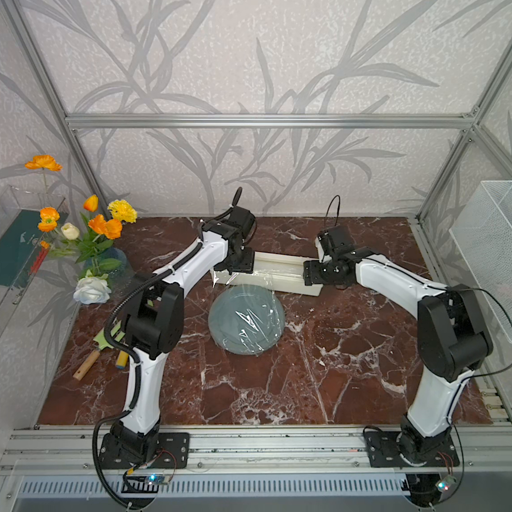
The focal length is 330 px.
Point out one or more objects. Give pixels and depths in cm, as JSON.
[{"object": "red pen", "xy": [41, 257], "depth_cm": 70.8}, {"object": "flower bouquet in glass vase", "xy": [95, 247], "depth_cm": 85.4}, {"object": "green garden fork wooden handle", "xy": [91, 358], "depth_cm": 88.0}]
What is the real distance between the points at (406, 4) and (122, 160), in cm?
89.4
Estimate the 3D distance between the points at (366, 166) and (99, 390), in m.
1.046
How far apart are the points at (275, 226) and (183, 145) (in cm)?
42.5
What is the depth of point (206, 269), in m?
0.662
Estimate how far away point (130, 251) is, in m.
1.139
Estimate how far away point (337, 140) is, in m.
1.037
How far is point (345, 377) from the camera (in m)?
0.861
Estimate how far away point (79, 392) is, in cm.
84.1
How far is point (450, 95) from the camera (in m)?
0.928
